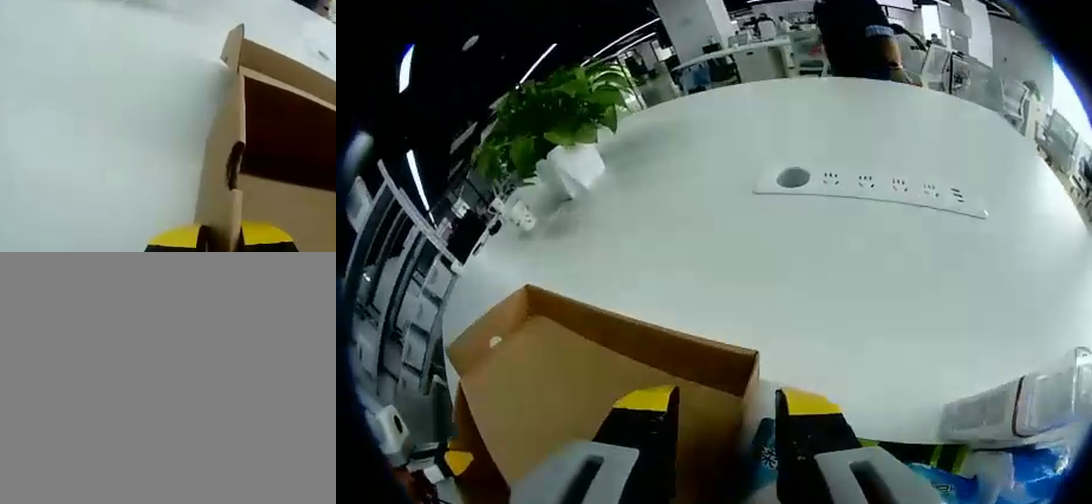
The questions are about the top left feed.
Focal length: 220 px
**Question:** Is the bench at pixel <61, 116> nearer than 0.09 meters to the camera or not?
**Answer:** no

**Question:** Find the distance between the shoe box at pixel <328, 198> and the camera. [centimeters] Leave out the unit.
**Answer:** 17.5

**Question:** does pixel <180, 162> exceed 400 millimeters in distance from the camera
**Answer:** no

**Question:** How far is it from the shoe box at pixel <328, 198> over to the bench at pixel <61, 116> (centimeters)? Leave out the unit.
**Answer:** 29.5

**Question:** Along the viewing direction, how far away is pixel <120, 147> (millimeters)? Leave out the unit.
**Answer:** 199

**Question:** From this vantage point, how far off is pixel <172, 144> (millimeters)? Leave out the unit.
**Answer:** 210

